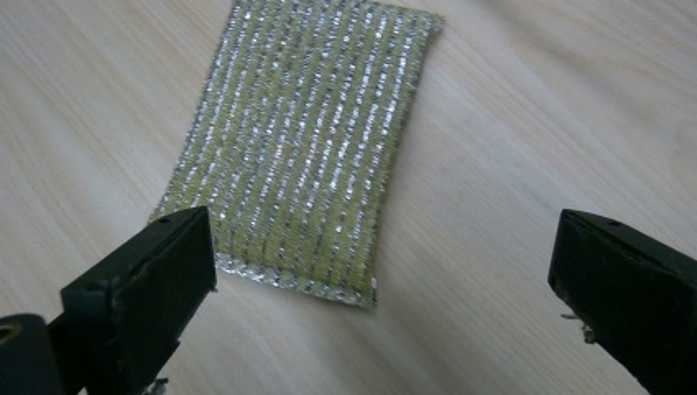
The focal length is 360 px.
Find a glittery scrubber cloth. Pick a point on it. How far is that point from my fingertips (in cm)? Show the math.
Where the fingertips would meet: pixel (376, 218), depth ≈ 11.2 cm
Glittery scrubber cloth: pixel (286, 160), depth ≈ 15.3 cm
Ahead = object depth − fingertip depth = 15.3 − 11.2 = 4.1 cm
Right of the fingertips ≈ -3.5 cm
Down from the fingertips ≈ -2.2 cm
Straight-line distance = √(ahead² + right² + down²) = √(4.1² + (-3.5)² + (-2.2)²) = 5.8 cm
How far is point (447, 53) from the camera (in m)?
0.16
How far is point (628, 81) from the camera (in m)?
0.15
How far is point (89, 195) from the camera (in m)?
0.16
